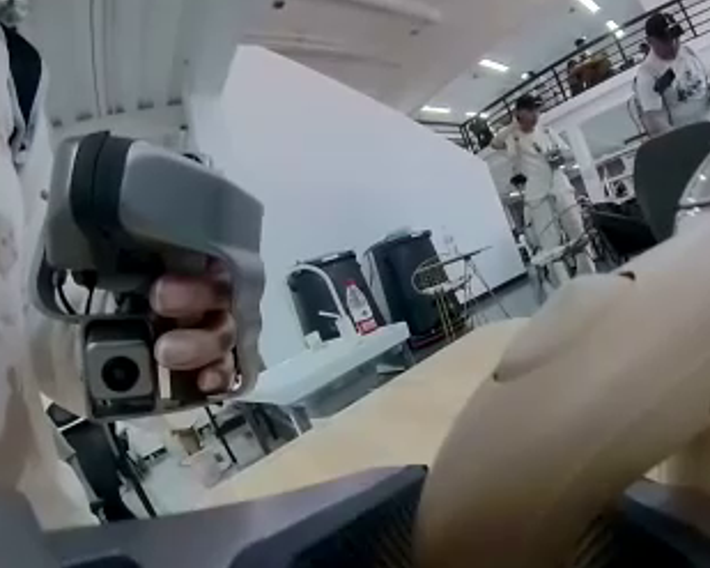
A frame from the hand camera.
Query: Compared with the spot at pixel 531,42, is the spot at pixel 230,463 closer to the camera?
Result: yes
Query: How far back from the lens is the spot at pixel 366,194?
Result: Depth: 354 cm.
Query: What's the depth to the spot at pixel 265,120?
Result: Close to 312 cm.
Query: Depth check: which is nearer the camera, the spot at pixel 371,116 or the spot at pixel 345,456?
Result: The spot at pixel 345,456, by the look of it.
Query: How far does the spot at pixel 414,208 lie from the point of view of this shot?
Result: Maybe 383 cm.
